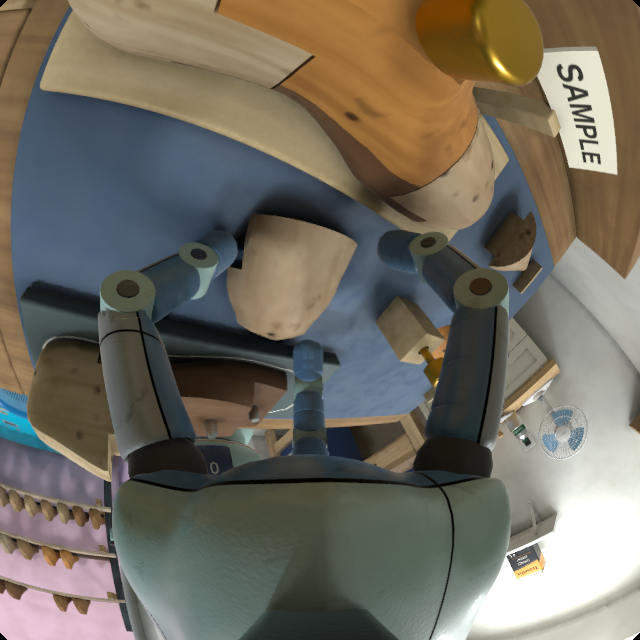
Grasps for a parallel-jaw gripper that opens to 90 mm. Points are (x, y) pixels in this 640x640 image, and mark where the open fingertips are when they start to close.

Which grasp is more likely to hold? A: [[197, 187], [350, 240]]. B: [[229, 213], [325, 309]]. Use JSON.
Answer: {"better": "B", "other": "slips"}

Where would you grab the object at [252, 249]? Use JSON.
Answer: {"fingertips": [[213, 301], [368, 237]]}

